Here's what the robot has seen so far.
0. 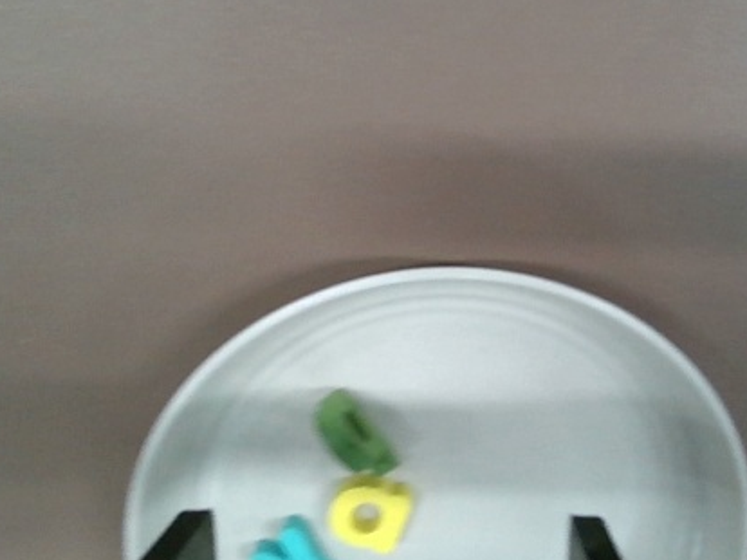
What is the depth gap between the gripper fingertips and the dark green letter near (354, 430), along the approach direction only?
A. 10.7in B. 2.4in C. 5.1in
B. 2.4in
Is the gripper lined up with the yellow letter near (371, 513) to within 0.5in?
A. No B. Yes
A. No
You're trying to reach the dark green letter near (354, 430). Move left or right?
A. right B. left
B. left
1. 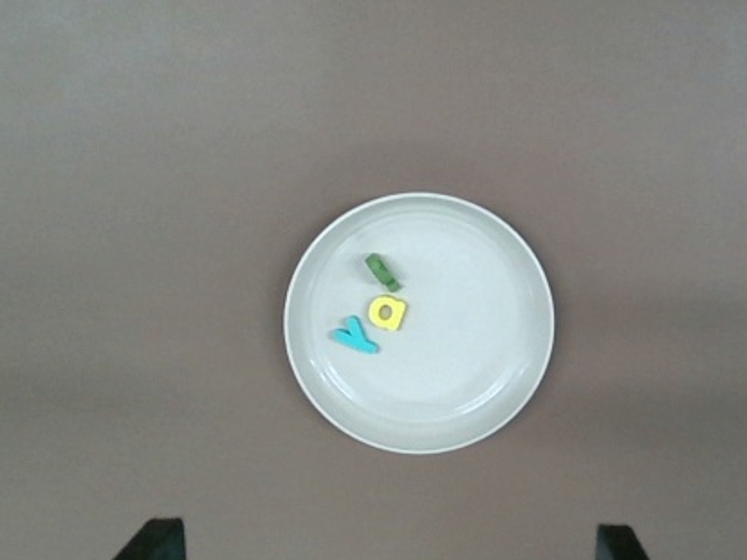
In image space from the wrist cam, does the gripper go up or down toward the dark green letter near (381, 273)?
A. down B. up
B. up
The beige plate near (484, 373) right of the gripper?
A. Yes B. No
A. Yes
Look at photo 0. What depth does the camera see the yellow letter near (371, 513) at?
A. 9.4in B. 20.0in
A. 9.4in
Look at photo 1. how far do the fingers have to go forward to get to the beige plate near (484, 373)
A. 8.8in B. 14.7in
B. 14.7in
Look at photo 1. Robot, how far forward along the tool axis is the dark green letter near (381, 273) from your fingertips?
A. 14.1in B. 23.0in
A. 14.1in
